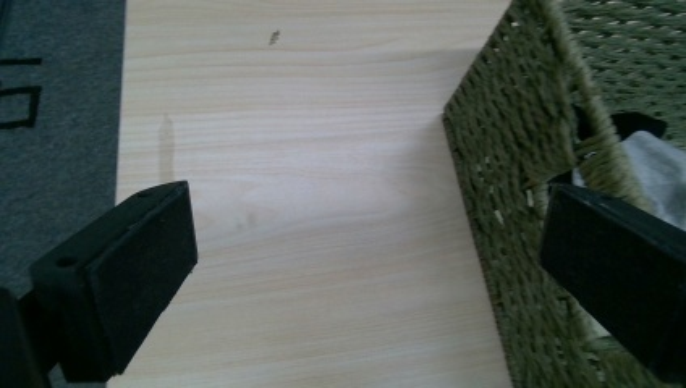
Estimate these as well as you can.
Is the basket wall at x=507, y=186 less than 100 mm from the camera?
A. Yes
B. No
B
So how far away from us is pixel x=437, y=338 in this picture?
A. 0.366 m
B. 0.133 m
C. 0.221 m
C
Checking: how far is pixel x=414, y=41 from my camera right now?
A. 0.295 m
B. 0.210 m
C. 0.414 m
A
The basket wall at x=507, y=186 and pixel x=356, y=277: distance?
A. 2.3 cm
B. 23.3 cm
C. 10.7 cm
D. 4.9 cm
C
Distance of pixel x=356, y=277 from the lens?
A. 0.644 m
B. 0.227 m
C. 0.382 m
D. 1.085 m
B
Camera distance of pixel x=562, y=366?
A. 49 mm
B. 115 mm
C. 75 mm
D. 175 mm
D
